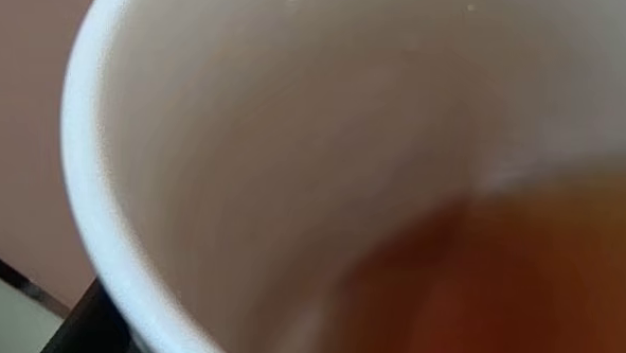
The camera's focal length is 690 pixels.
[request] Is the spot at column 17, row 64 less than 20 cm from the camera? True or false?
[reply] False
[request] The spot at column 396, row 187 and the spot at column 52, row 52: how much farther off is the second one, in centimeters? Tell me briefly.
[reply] By about 15.0 cm.
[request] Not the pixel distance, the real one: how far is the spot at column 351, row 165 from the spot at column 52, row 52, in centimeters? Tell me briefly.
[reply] They're about 19.8 cm apart.
